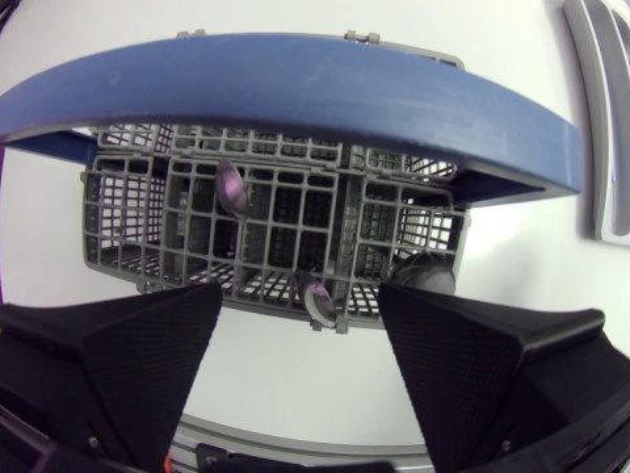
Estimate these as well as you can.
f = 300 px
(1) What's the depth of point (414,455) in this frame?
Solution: The camera is 25.8 cm from point (414,455).
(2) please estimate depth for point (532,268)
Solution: It's 25.1 cm away.
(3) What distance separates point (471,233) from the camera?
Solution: Close to 25.3 cm.
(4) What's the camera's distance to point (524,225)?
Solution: It's 24.8 cm away.
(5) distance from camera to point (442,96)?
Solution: 4.0 cm, roughly.
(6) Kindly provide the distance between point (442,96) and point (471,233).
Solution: Estimated: 24.8 cm.
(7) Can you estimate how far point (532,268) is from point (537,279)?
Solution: I'd say 1.6 cm.
